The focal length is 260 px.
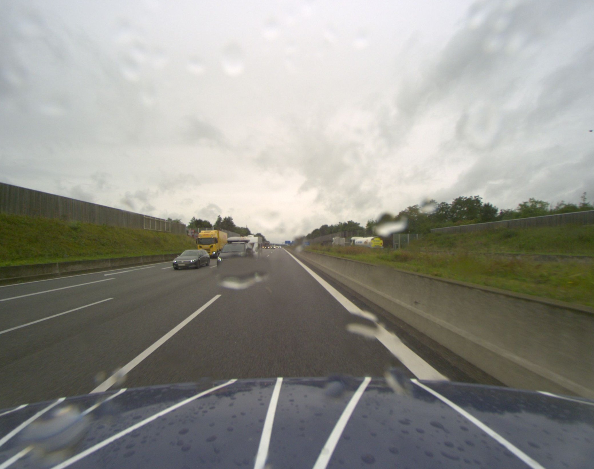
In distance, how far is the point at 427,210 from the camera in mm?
77423

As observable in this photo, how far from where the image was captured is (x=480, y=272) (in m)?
6.18

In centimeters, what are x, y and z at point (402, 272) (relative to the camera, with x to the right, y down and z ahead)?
(268, 99, 687)

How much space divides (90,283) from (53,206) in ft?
62.7

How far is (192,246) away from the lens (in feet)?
162

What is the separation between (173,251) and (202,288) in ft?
105

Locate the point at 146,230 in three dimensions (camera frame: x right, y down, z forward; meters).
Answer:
(-23.77, -0.52, 39.49)

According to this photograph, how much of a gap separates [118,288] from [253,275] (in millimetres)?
6443

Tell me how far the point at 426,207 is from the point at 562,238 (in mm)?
51014

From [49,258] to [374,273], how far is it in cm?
2266

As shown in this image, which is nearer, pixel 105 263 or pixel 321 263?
pixel 321 263

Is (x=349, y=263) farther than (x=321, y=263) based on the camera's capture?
No

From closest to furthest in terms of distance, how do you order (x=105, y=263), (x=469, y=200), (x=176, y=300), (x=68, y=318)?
1. (x=68, y=318)
2. (x=176, y=300)
3. (x=105, y=263)
4. (x=469, y=200)

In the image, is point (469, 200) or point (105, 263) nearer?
point (105, 263)

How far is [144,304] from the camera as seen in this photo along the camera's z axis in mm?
7585

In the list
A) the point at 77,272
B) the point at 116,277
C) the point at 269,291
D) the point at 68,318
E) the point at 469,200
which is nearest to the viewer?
the point at 68,318

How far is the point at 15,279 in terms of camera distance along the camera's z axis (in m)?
12.6

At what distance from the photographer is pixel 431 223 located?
61.9 metres

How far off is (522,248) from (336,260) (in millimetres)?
29923

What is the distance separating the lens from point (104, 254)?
78.4ft

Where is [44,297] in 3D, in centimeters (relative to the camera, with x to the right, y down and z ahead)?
(-952, 236, 908)

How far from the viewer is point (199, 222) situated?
67830 millimetres

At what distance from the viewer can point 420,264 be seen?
8.58 m
